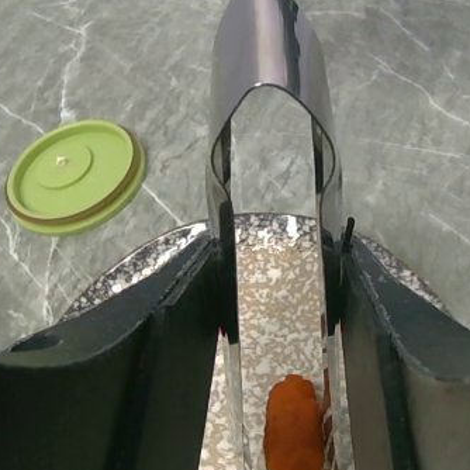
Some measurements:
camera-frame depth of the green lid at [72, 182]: 44.1 centimetres
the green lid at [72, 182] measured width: 10.8 centimetres
